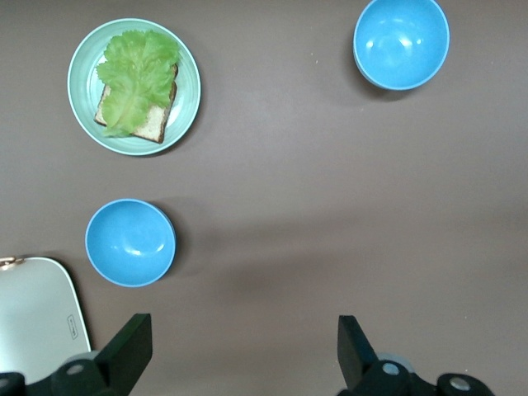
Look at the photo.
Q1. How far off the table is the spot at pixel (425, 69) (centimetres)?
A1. about 3.4 cm

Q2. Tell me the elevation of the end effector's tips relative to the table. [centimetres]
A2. about 35.8 cm

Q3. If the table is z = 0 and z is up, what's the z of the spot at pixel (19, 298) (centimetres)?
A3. about 11.3 cm

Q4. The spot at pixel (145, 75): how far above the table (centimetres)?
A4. about 3.0 cm

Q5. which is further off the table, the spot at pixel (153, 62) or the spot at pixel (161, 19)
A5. the spot at pixel (153, 62)

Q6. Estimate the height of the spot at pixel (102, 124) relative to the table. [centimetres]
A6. about 1.5 cm

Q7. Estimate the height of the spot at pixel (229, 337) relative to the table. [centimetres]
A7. about 0.0 cm

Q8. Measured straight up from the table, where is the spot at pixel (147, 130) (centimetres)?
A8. about 1.9 cm

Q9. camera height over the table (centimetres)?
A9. about 51.4 cm

